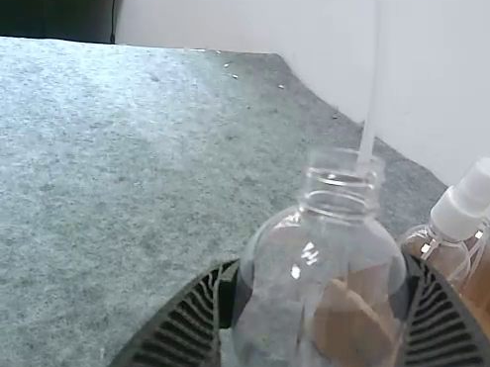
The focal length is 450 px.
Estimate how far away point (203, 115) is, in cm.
46.7
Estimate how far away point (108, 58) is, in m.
0.514
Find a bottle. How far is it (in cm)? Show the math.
Pixel: (322, 298)
Opposite edges: (238, 280), (405, 280)
Apparent span = 405 - 238 = 167 px
Real span: about 4.2 cm
Distance from the camera = focal length * real span / apparent span = 450 * 4.2 / 167 = 11.3 cm
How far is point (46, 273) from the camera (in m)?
0.255
